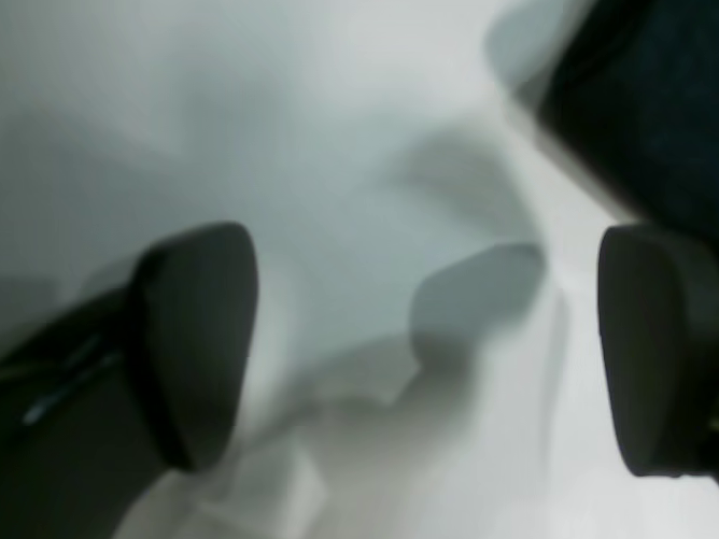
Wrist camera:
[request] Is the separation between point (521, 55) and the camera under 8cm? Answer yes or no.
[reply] no
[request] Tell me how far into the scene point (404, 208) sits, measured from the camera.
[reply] approximately 13.8cm
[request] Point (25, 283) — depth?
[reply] approximately 13.6cm
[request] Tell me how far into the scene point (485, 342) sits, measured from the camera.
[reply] approximately 13.2cm
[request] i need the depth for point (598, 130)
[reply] approximately 13.9cm
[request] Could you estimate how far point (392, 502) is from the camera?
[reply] approximately 12.6cm
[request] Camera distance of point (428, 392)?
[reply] approximately 13.0cm
